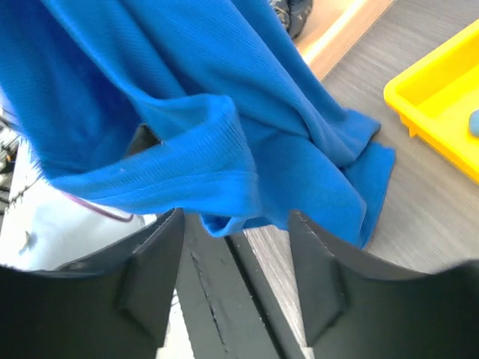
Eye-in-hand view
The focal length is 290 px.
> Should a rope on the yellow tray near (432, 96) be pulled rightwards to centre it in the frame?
no
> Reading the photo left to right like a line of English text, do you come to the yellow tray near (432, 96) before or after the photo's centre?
after
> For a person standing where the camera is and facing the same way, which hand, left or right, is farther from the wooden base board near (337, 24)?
left
